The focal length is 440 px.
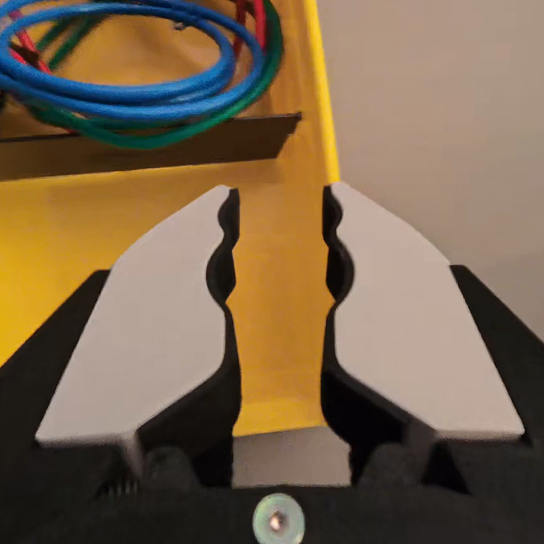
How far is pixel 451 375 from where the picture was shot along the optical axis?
0.240 ft

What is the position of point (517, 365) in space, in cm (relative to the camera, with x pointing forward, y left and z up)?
(7.5, -4.1, -1.5)

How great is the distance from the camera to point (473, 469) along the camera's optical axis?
62 mm

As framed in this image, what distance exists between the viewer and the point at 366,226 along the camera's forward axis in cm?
10.7

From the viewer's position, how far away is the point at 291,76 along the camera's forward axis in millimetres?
215

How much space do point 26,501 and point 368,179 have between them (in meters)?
0.258

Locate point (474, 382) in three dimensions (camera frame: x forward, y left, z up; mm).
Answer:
(72, -33, -17)

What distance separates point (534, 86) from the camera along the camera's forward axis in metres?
0.286

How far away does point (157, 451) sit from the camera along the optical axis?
66 millimetres

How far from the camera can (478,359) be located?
7.6cm

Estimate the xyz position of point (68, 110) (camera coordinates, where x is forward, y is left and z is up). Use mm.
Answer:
(173, 81, 66)

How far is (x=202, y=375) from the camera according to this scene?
7.5 cm

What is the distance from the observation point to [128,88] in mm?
174
